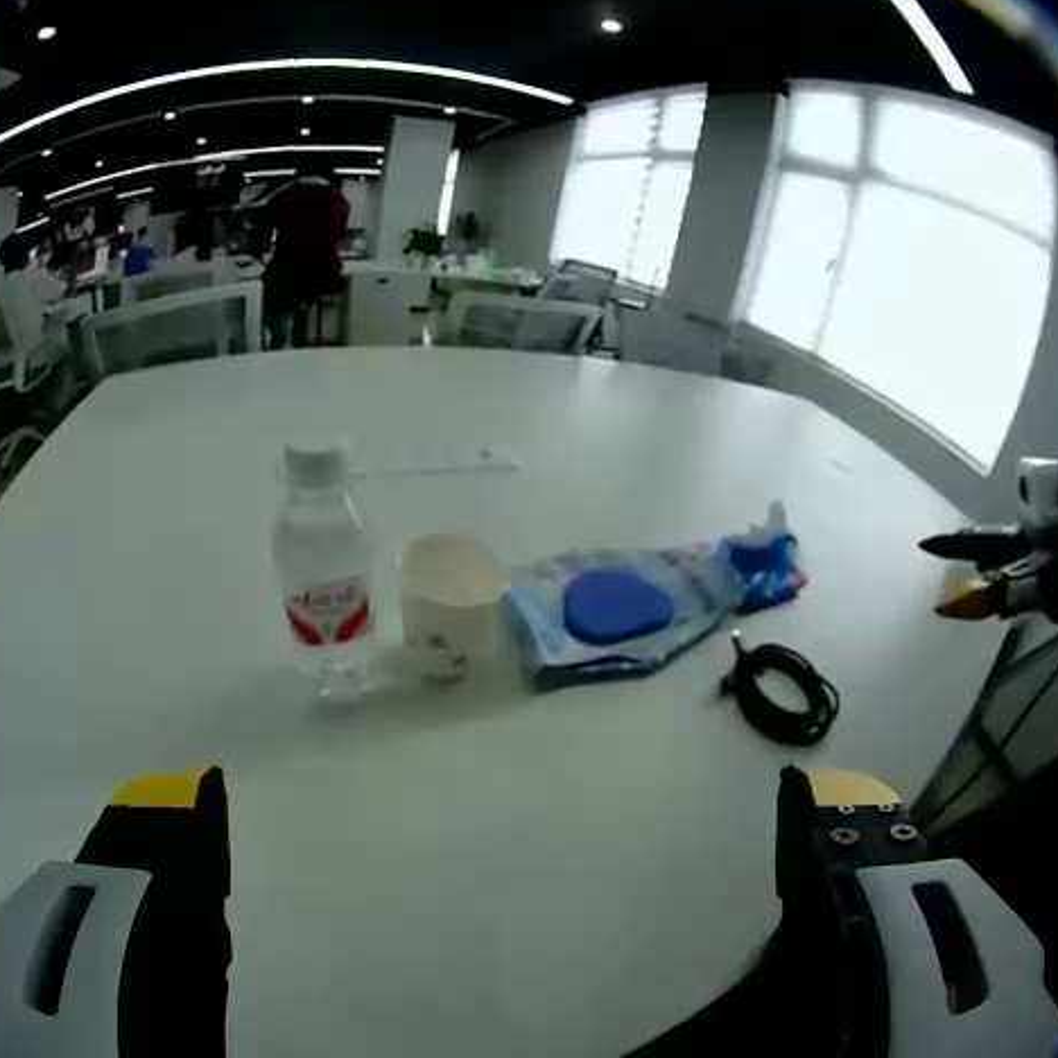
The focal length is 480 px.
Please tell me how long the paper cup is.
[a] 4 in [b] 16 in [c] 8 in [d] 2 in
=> [a] 4 in
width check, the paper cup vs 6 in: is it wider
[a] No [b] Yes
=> [a] No
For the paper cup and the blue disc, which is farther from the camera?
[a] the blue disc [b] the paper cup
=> [a] the blue disc
